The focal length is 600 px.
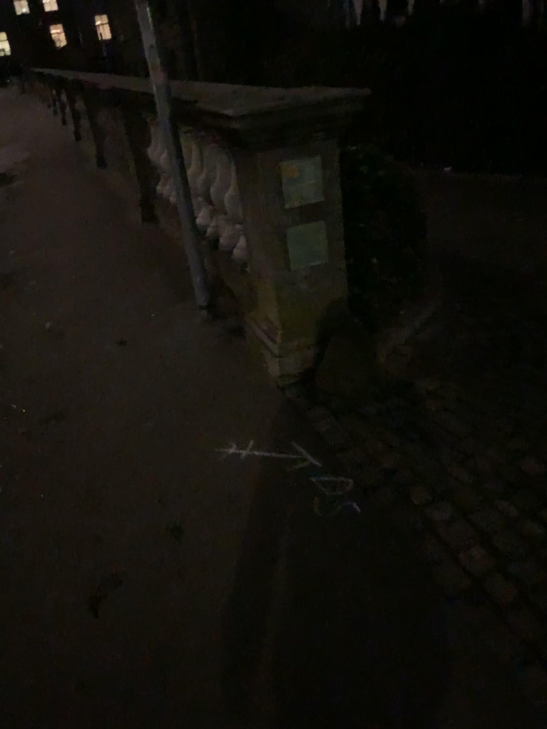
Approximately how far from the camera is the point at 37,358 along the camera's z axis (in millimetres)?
3102

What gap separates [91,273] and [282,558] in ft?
9.78

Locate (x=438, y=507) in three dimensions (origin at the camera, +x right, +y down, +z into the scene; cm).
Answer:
(50, 45, 183)

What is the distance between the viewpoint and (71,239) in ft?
16.4

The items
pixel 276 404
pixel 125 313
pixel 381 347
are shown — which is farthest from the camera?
pixel 125 313

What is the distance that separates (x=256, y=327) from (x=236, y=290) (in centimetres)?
33

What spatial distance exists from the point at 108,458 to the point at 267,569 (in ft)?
2.78

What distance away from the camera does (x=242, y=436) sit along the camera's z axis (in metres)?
2.24

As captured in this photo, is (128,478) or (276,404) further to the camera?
(276,404)

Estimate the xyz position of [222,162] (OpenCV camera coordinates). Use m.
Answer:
(-0.29, -1.13, 3.50)

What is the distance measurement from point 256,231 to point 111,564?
138 centimetres

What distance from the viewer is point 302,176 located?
2291 mm

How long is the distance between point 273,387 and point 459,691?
54.5 inches

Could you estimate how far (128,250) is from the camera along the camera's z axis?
177 inches

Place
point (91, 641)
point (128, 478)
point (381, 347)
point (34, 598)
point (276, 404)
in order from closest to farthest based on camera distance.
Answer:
point (91, 641) < point (34, 598) < point (128, 478) < point (276, 404) < point (381, 347)

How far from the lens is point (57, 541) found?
1900 millimetres

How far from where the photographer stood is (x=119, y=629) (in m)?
1.57

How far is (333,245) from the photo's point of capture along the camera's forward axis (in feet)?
8.05

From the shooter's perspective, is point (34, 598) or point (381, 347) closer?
point (34, 598)

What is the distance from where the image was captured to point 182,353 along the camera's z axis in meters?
2.90

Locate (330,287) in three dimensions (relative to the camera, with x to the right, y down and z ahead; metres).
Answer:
(0.24, -0.29, 2.52)

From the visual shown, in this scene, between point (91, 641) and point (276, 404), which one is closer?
point (91, 641)

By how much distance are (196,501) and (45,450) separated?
2.47 feet
